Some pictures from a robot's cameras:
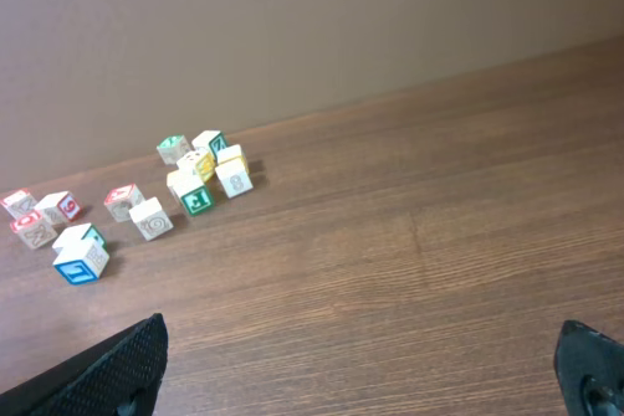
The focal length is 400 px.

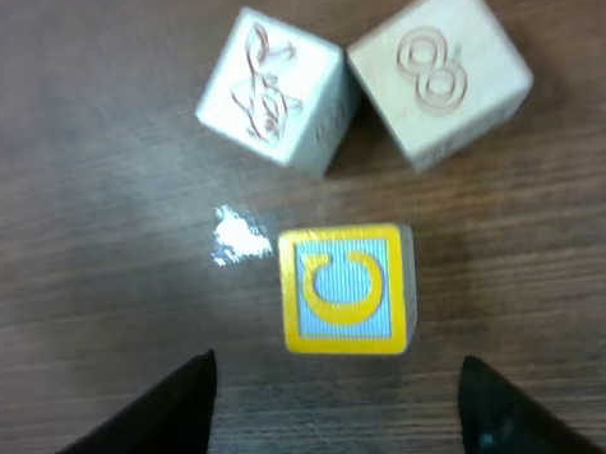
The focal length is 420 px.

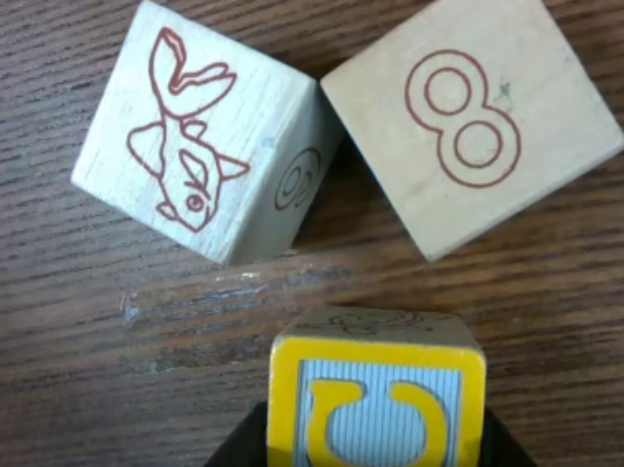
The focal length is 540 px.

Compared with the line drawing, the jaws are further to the right in the image.
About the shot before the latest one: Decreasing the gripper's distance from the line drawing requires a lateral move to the left.
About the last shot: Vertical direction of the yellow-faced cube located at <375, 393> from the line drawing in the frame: down
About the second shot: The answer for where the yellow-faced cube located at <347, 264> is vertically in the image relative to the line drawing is down.
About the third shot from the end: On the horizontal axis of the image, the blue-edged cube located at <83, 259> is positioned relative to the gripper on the left.
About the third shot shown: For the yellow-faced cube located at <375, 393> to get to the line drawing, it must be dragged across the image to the left.
